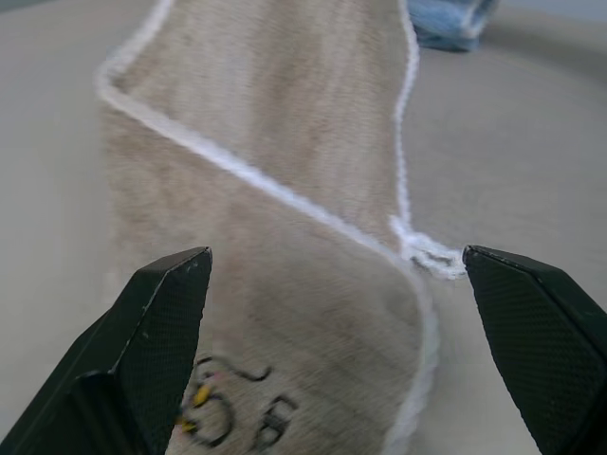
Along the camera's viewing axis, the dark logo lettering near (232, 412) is 12.2 centimeters out.
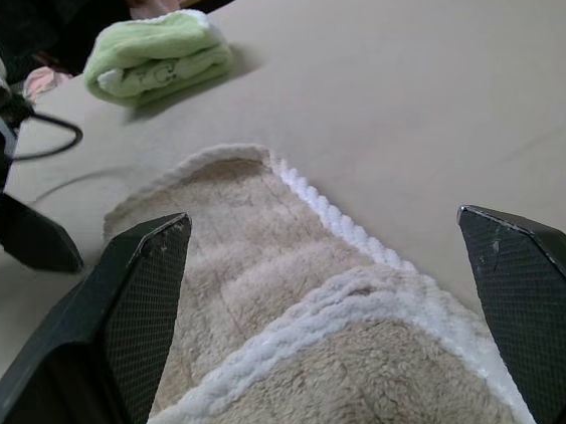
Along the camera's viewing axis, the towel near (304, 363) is 12.9 centimeters out.
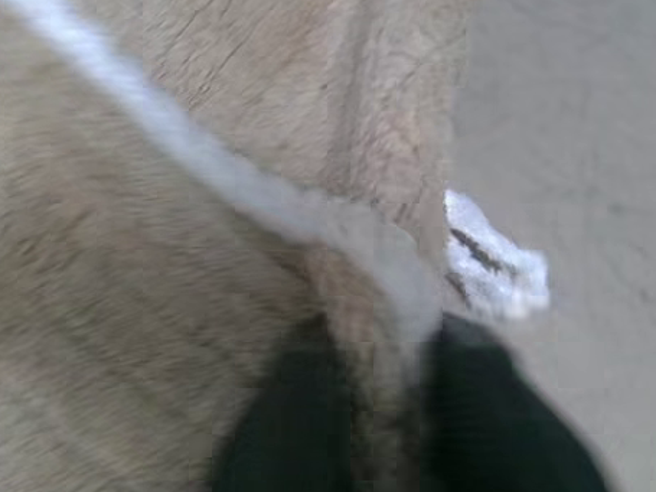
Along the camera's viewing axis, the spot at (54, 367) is 9.0 centimeters out.
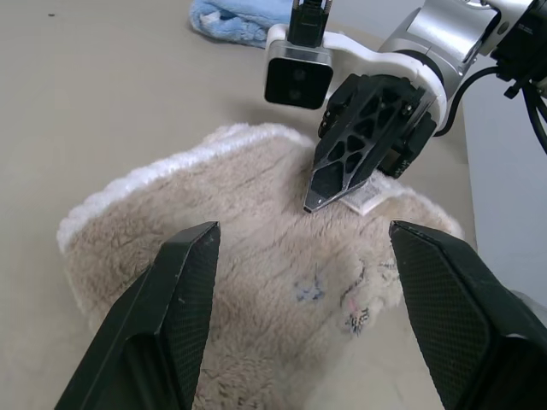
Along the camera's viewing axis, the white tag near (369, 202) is 17.5 centimeters out.
